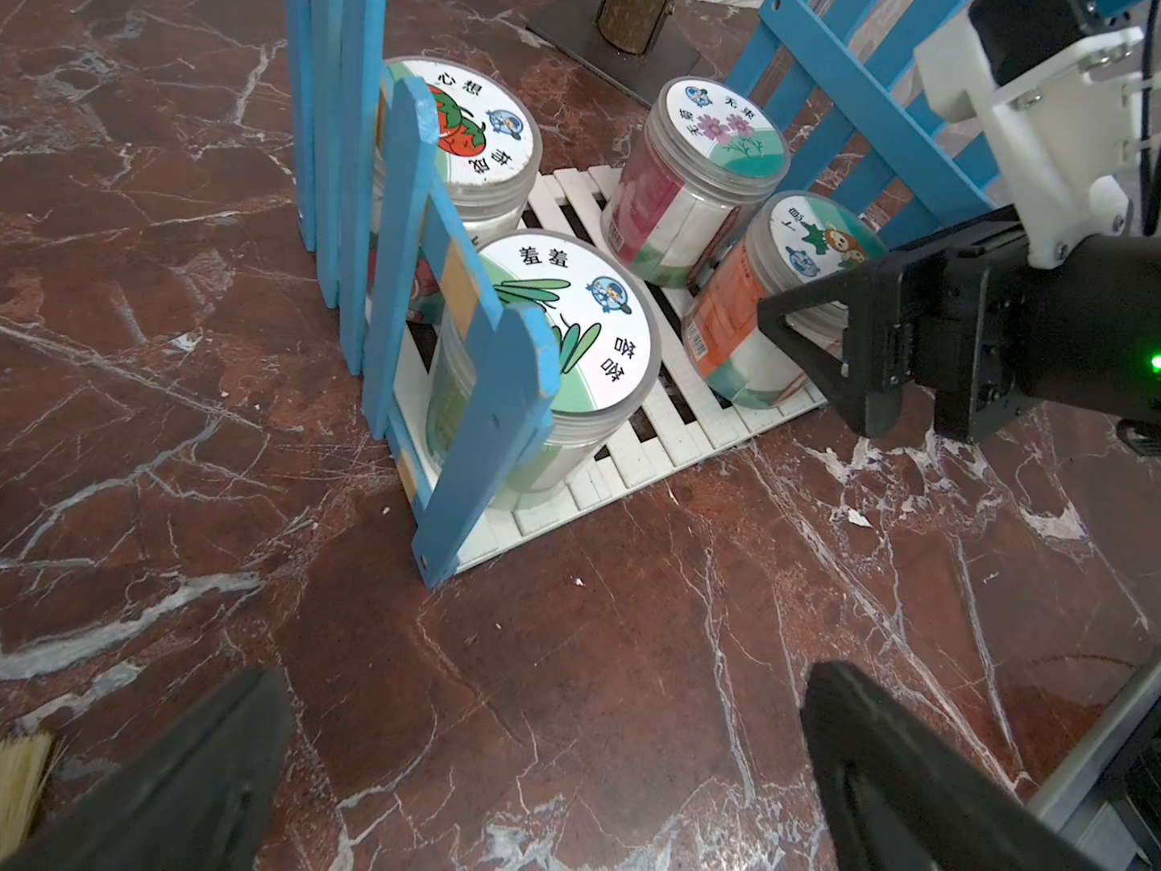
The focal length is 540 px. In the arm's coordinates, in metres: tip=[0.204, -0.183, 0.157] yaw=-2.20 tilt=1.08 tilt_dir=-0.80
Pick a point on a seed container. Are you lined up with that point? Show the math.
Seed container: pixel (737, 324)
Going straight down, the gripper lands at: (424, 733)
Error right in the image ≈ 0.135 m
Error up in the image ≈ 0.175 m
Image right, in the arm's axes = (cos(yaw), sin(yaw)) = (cos(-2.20), sin(-2.20)) = (-0.589, -0.808)
Image up, in the arm's axes = (-sin(yaw), cos(yaw)) = (0.808, -0.589)
Move = error right × image right + error up × image up = 0.135 × (-0.589, -0.808) + 0.175 × (0.808, -0.589) = (0.062, -0.212) m
New position = tip + move = (0.204, -0.183) + (0.062, -0.212) = (0.266, -0.395) m
Distance to move = √(0.062² + (-0.212)²) = 0.221 m
Lined up (within 0.02 m)? 0.221 ≥ 0.02, so no
